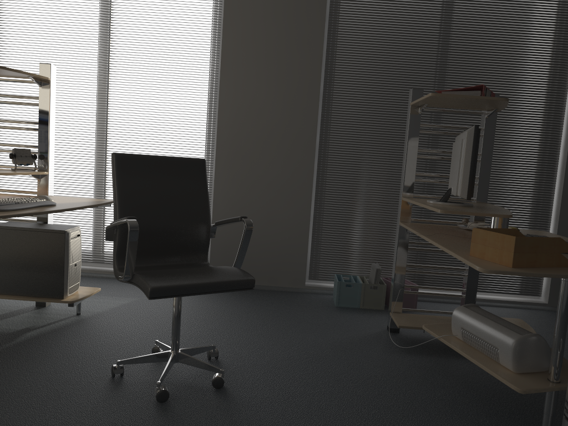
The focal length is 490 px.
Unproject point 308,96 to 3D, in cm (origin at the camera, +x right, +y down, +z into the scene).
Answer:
(19, -92, 390)

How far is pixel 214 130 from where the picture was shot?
4084 millimetres

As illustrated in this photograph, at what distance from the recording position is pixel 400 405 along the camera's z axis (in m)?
2.23

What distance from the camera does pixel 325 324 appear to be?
10.8ft

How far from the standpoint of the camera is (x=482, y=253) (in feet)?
6.42

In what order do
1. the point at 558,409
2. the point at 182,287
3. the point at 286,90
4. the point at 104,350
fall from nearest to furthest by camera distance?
1. the point at 182,287
2. the point at 558,409
3. the point at 104,350
4. the point at 286,90

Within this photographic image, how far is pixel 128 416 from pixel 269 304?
1757mm

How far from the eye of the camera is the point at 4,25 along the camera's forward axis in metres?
3.95

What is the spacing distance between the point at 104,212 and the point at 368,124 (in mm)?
2298

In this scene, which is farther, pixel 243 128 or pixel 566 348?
pixel 243 128

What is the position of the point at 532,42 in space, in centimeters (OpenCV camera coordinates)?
(197, -135, 390)

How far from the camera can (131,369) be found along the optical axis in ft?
7.88

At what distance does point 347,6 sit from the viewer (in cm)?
389

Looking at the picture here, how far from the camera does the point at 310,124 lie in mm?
3925

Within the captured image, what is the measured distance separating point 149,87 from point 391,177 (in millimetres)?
2144

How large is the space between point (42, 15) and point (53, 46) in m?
0.26

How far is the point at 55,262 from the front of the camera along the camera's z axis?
2958 mm

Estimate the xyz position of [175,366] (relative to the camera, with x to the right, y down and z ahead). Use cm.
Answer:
(-55, 77, 247)

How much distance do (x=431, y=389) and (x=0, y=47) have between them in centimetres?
404

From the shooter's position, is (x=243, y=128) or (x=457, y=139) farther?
(x=243, y=128)

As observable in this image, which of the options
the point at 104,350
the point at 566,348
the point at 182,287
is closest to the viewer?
the point at 182,287

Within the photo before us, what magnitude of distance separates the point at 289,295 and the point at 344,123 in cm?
146

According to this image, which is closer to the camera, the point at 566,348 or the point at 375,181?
the point at 566,348
